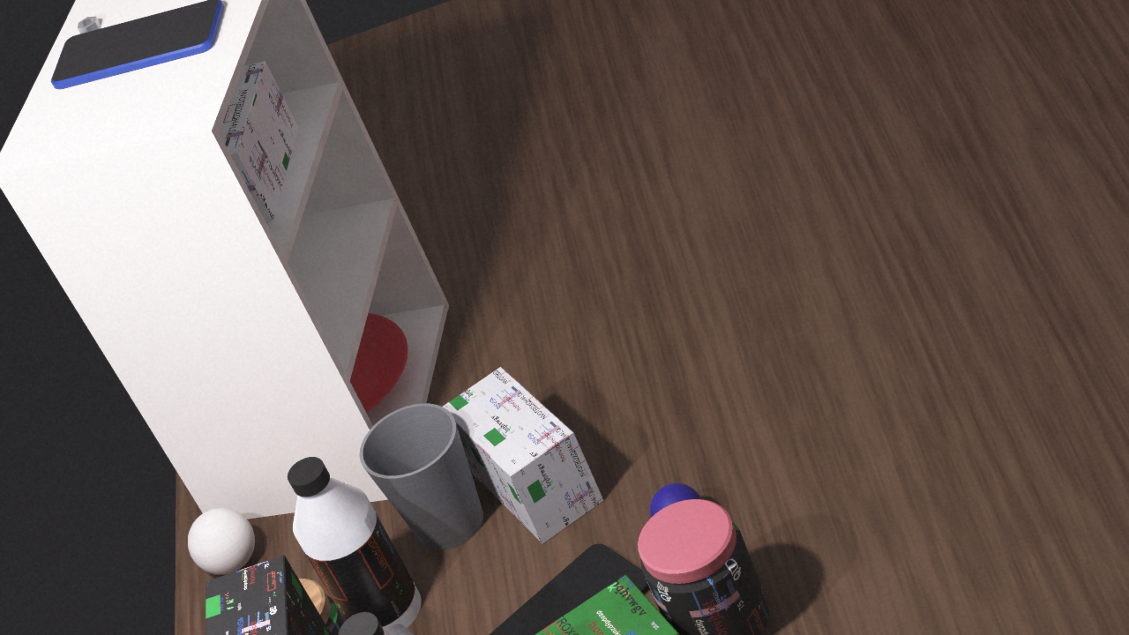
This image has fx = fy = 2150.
- Do you know how wide the cup is? (Unit: centimeters)
- 7 cm.
- Do you know how wide the bottle located at column 350, row 548 is? (Unit: centimeters)
- 6 cm.
- real length of the cup? (Unit: centimeters)
- 12 cm.
- how far the cup located at column 432, row 489 from the bottle located at column 350, row 548
(Unit: centimeters)
- 10 cm.
- What's the 3D distance the phone located at column 138, row 44 to the ball located at column 220, row 541? (Unit: centimeters)
- 42 cm.
